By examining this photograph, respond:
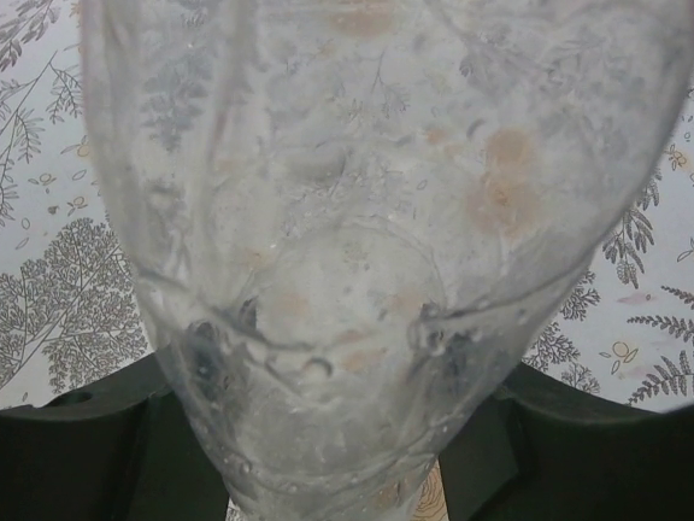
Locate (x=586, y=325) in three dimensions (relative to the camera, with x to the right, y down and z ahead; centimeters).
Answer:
(11.6, 3.1, 23.0)

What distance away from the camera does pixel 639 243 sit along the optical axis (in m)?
0.250

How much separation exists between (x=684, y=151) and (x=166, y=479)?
1.041ft

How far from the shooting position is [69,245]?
24.7 centimetres

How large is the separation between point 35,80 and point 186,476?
1.017ft

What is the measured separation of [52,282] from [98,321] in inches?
1.38

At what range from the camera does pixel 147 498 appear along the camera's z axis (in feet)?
0.250

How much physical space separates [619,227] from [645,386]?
84 millimetres

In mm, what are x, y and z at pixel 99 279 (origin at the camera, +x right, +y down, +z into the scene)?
(-127, 10, 239)

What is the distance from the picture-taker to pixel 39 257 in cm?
24.4

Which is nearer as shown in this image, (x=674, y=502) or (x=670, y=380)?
(x=674, y=502)

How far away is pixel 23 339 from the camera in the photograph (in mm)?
226

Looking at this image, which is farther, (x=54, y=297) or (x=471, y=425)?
(x=54, y=297)

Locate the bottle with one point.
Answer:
(363,202)

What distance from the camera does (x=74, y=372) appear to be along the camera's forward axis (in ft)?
0.719

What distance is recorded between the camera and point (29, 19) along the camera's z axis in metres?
0.322

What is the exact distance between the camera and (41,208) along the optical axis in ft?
0.844

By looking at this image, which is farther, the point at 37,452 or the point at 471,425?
the point at 471,425
